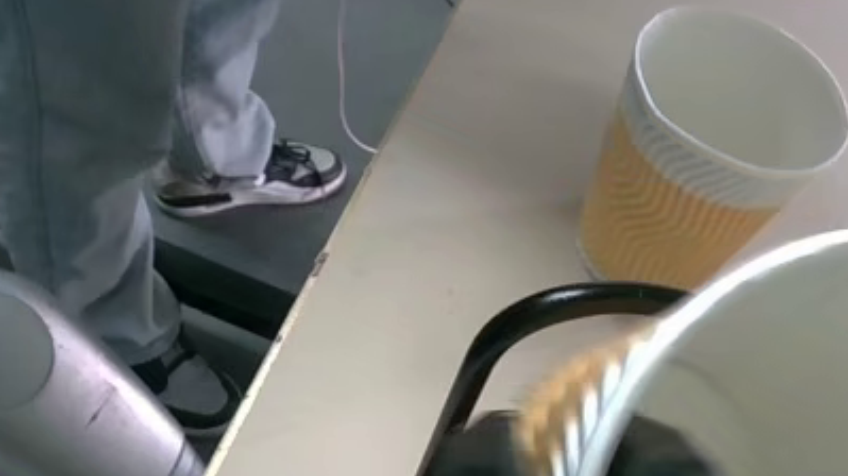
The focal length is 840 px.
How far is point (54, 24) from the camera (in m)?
0.633
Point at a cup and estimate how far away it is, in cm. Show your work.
Position in the image: (732, 120)
Opposite edges: (611, 127), (802, 187)
Apparent size = √((802 - 611)² + (187 - 127)²) = 200 px
Actual size ≈ 6.1 cm
Distance = focal length · actual size / apparent size = 840 · 6.1 / 200 = 25.6 cm
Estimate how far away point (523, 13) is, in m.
0.378
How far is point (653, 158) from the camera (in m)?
0.256
